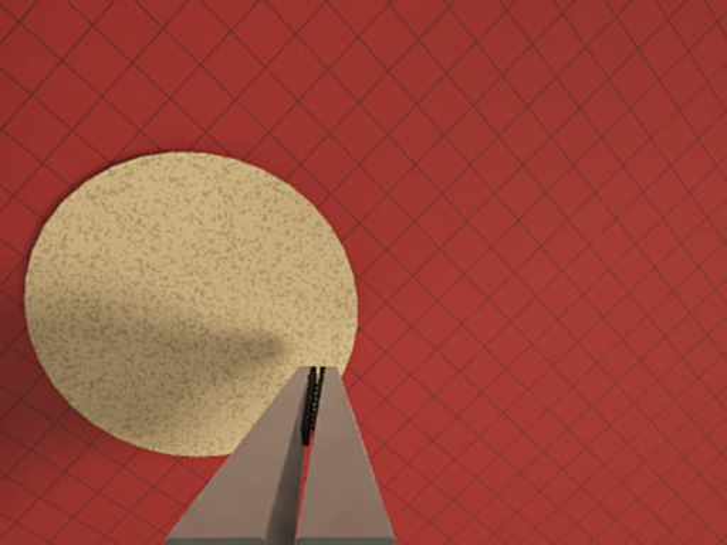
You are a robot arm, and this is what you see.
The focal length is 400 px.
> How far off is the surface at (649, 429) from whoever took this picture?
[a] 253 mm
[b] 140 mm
[b] 140 mm
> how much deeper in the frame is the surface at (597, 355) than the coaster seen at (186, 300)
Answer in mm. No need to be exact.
25 mm
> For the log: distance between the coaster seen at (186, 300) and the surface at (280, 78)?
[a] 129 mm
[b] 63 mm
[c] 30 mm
[b] 63 mm
